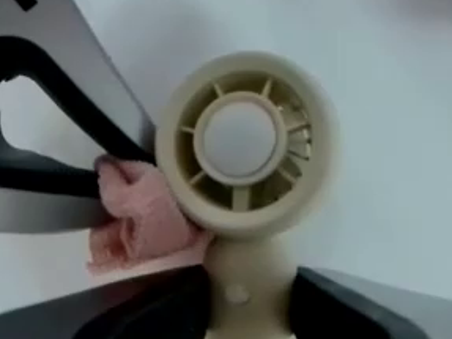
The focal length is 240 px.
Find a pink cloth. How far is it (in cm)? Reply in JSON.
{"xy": [148, 227], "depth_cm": 6.7}
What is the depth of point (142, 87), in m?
0.150
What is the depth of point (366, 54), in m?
0.131
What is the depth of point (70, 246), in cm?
13.0
